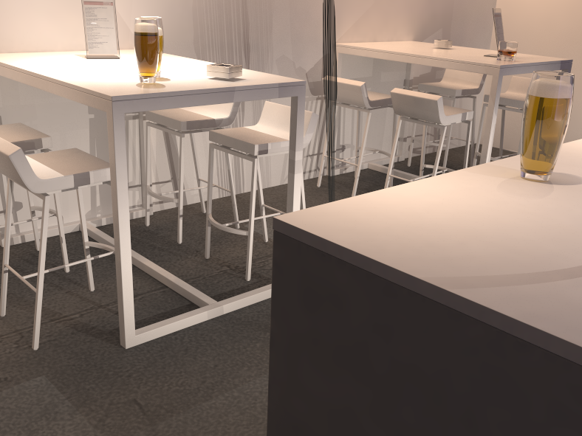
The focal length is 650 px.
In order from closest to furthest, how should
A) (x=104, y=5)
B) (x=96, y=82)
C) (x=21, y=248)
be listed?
(x=96, y=82), (x=104, y=5), (x=21, y=248)

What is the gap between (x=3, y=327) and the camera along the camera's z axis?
298 centimetres

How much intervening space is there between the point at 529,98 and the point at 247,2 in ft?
11.2

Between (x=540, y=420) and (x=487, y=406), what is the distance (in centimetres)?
8

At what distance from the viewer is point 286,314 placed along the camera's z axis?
4.15ft

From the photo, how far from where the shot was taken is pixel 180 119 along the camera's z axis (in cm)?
382

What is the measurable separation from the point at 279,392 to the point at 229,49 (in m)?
3.61

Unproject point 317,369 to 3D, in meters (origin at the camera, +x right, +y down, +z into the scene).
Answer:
(0.05, 0.29, 1.23)

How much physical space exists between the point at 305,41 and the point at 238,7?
69 cm

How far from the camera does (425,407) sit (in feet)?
3.41

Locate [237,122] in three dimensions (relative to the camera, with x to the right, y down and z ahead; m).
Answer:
(-0.39, -0.70, 4.81)

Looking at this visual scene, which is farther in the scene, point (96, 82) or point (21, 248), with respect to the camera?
point (21, 248)

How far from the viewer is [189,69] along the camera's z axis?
3302 mm

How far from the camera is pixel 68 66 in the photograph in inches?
126

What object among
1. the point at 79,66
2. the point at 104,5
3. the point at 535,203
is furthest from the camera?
the point at 104,5

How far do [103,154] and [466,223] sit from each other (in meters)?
3.32

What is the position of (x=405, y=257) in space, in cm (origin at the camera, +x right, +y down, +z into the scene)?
(19, 7, 107)

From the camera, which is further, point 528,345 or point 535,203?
point 535,203

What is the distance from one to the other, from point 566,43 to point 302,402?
5.84 meters

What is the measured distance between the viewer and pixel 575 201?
141 cm

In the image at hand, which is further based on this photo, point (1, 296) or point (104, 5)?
point (104, 5)

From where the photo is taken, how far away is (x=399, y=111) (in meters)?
4.55

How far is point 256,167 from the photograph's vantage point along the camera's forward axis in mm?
3355
